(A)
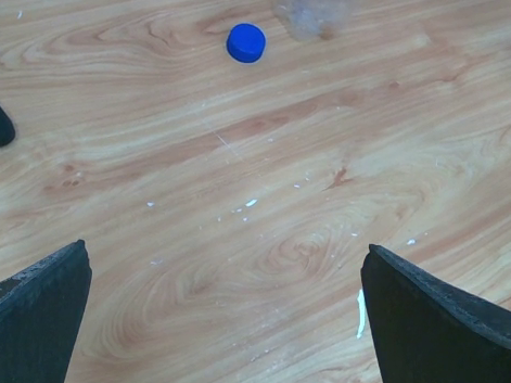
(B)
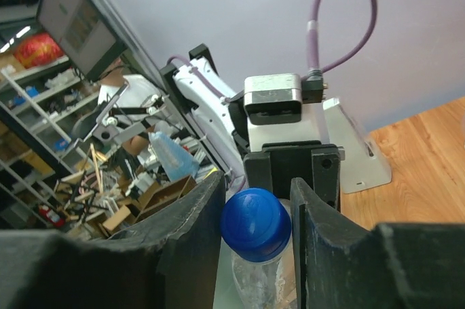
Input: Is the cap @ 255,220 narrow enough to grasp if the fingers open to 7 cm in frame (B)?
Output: yes
